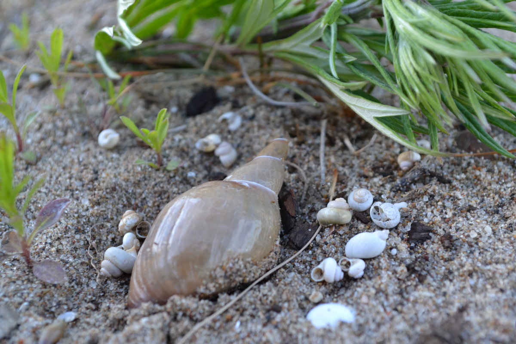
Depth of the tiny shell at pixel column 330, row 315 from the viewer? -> Close to 0.100 m.
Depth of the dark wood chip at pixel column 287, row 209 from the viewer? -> Close to 0.125 m.
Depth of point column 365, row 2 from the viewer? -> Close to 0.133 m.
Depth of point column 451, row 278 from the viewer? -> Close to 0.105 m.
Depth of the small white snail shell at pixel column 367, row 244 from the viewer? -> Close to 0.110 m.
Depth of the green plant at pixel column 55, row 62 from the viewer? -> Close to 0.145 m.
